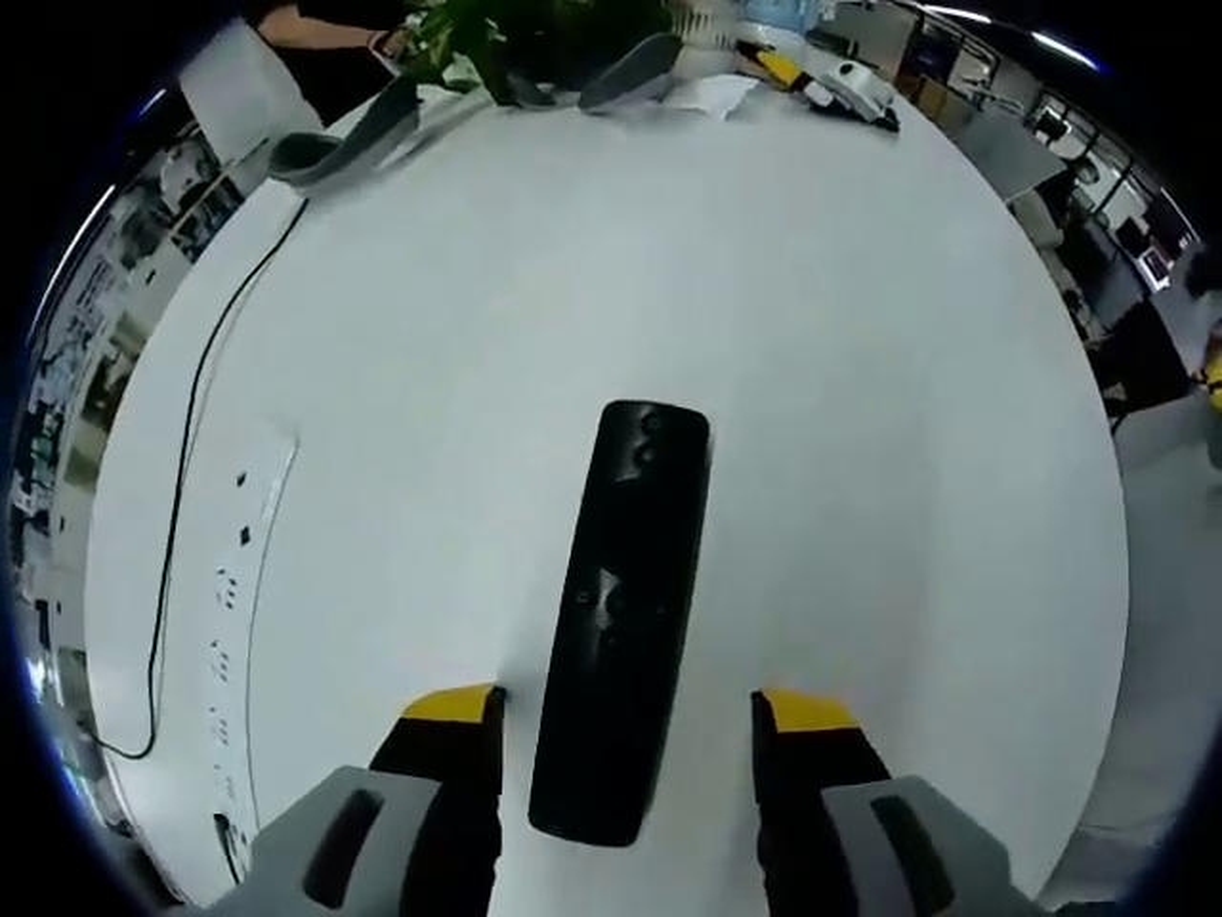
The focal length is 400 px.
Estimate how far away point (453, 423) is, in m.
0.148
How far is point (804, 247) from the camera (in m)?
0.176
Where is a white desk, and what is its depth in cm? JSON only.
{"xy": [898, 459], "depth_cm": 14.2}
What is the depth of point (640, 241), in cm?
17.5
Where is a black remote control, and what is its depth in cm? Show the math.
Location: (621, 618)
Edges: (560, 612), (684, 635)
Apparent size = √((684 − 560)² + (635 − 612)²) = 126 px
True size ≈ 3.8 cm
Distance = focal length × true size / apparent size = 400 × 3.8 / 126 = 12.1 cm
